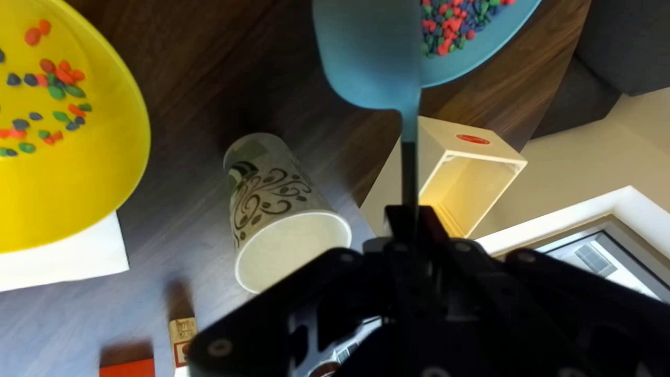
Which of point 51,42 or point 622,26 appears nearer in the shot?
point 51,42

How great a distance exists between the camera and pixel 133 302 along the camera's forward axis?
16.41 inches

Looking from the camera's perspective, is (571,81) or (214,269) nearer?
(214,269)

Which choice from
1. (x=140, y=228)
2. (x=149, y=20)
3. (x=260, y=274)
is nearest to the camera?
(x=149, y=20)

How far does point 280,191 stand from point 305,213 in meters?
0.029

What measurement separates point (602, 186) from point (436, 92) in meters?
1.223

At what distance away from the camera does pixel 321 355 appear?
0.359 ft

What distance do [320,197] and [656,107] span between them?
65.52 inches

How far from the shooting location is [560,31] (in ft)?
1.301

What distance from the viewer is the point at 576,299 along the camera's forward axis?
0.339ft

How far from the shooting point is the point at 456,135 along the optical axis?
0.393 meters

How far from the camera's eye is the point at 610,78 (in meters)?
1.218

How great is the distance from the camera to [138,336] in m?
0.463

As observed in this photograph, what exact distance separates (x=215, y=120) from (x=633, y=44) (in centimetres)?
129.4

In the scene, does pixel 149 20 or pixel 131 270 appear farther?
pixel 131 270

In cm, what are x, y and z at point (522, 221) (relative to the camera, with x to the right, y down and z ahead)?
(57.5, 9.7, 119.8)

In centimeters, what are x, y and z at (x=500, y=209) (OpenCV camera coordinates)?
(51.8, 6.3, 122.5)

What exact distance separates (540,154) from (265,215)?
4.602 ft

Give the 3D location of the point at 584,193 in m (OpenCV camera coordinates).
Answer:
(0.825, 0.012, 1.285)

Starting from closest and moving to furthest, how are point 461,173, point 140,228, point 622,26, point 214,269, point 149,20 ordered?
point 149,20, point 140,228, point 214,269, point 461,173, point 622,26

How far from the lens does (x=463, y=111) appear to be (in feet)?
1.381

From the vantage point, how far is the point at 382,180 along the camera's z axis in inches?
16.99

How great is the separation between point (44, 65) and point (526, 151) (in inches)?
57.67
